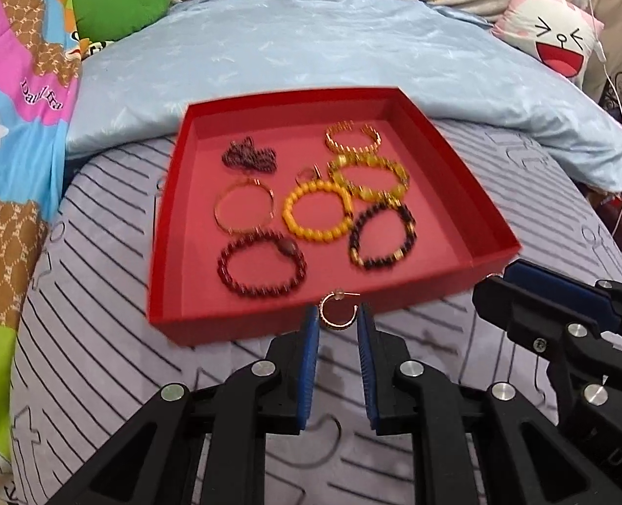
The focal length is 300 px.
Question: What's the 3D distance the pale blue quilt located at (337,57) to the point at (495,83)?
[1] 15 cm [2] 8 cm [3] 28 cm
Answer: 3

Question: Can you tell me whether the red tray located at (454,189) or the pale blue quilt located at (337,57) is closer to the camera?
[1] the pale blue quilt [2] the red tray
Answer: 2

Question: Which of these is closer to the viewer: the point at (158,136) or the bed located at (92,287)?
[1] the bed located at (92,287) [2] the point at (158,136)
Answer: 1

Question: Looking at this photo, what's the depth of the point at (209,199)?
[1] 66 cm [2] 105 cm [3] 42 cm [4] 26 cm
Answer: 4

Question: What's the distance to the point at (401,32) from the camera position?
[1] 52 cm [2] 13 cm [3] 26 cm
Answer: 1

